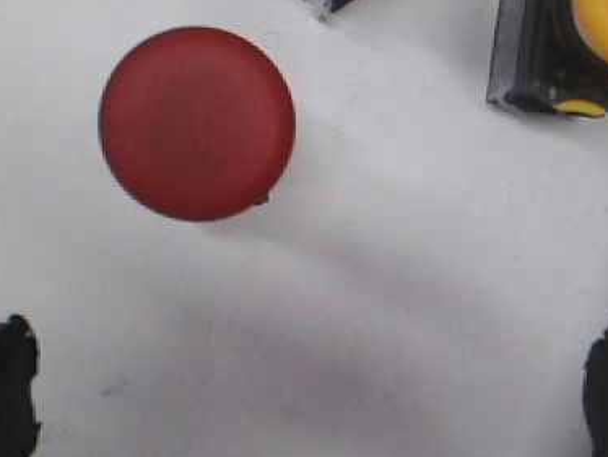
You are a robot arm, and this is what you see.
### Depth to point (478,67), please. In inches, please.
9.3 in.

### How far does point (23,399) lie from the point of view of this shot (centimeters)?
11.8 cm.

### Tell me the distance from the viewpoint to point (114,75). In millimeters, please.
155 mm.

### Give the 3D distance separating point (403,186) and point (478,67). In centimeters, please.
4.2 cm.

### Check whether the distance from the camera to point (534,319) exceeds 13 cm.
Yes.

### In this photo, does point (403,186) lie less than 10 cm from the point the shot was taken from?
No.

